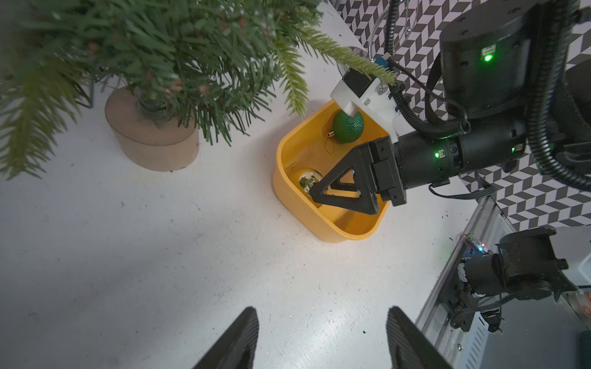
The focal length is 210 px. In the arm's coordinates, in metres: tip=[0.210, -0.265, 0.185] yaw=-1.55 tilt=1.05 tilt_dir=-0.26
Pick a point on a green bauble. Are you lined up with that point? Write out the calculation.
Green bauble: at (347, 126)
Going straight down, the gripper lands at: (244, 317)
Gap right in the image: about 0.128 m
Gap up in the image: about 0.278 m
Image right, in the arm's axes = (cos(yaw), sin(yaw)) = (cos(-1.55), sin(-1.55)) = (0.021, -1.000)
Image up, in the arm's axes = (-sin(yaw), cos(yaw)) = (1.000, 0.021)
Move = gap right * image right + gap up * image up = 0.128 * (0.021, -1.000) + 0.278 * (1.000, 0.021) = (0.281, -0.122) m
Goal = tip + move = (0.210, -0.265) + (0.281, -0.122) = (0.491, -0.387) m
Distance to move = sqrt(0.281^2 + (-0.122)^2) = 0.306 m
Lined up (within 0.02 m)? 0.306 >= 0.02, so no
